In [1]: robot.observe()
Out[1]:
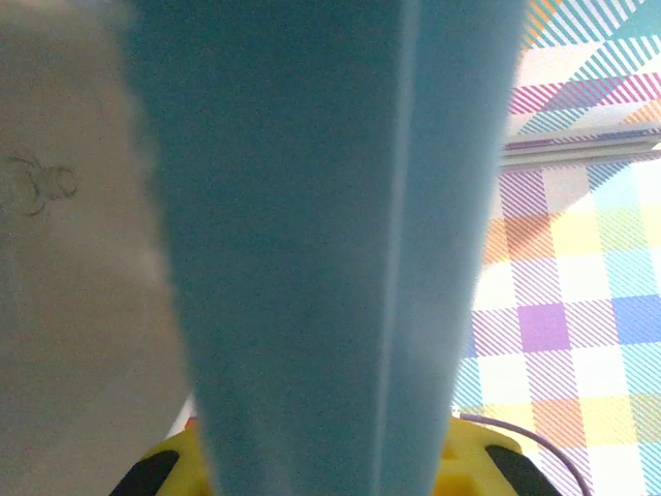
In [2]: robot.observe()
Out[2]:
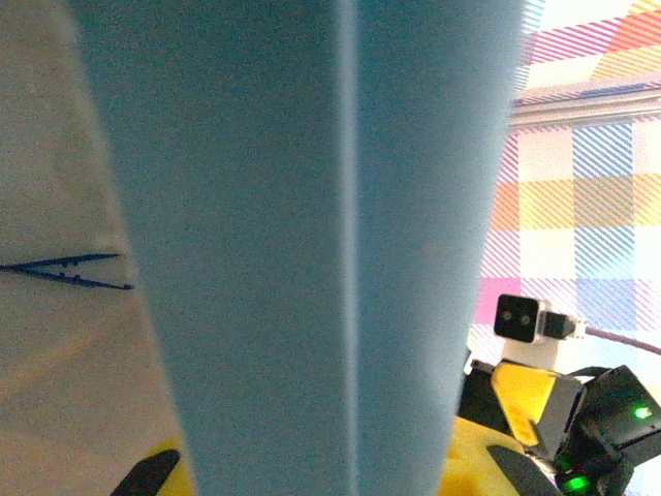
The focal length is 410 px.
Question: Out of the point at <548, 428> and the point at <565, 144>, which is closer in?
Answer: the point at <548, 428>

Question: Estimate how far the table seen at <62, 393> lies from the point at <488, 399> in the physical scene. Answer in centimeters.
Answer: 33.5 cm

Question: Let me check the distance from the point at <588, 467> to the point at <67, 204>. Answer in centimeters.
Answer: 49.1 cm

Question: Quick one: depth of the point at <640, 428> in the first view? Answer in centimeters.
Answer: 73.1 cm

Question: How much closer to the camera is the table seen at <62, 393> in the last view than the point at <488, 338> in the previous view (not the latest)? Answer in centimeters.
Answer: 49.5 cm

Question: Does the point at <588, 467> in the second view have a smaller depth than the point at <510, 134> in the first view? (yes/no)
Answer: yes

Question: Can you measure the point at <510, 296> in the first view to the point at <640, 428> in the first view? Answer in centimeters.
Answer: 32.3 cm

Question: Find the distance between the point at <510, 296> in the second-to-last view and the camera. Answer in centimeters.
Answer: 78.0 cm

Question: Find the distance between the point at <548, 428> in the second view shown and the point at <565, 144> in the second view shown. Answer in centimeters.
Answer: 60.6 cm

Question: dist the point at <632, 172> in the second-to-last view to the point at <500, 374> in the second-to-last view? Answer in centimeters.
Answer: 47.8 cm

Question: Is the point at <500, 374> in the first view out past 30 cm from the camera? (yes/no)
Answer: yes

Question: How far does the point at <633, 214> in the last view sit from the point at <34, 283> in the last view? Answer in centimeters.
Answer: 82.5 cm

